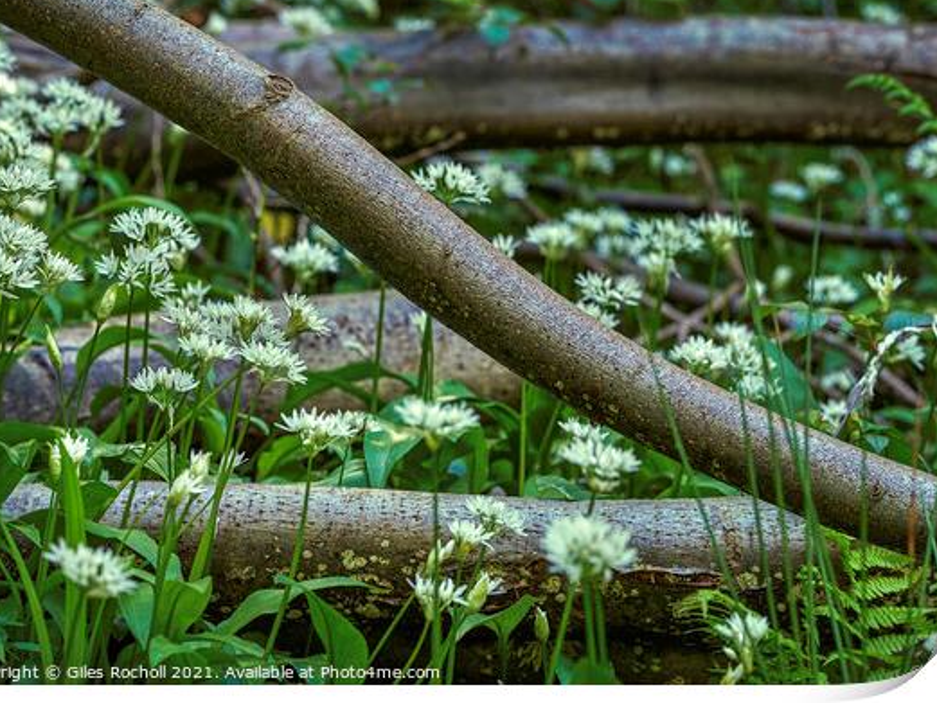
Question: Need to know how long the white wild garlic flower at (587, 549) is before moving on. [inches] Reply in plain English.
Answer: The actual length of the white wild garlic flower at (587, 549) is close to 1.7 inches.

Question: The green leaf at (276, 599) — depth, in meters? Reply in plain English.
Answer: The estimated depth of the green leaf at (276, 599) from the camera is 1.084 meters.

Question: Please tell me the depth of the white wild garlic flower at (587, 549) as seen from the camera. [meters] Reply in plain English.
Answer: The white wild garlic flower at (587, 549) is at a depth of 0.905 meters.

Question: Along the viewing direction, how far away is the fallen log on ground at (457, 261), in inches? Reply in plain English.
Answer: Along the camera's viewing axis, the fallen log on ground at (457, 261) is 42.2 inches out.

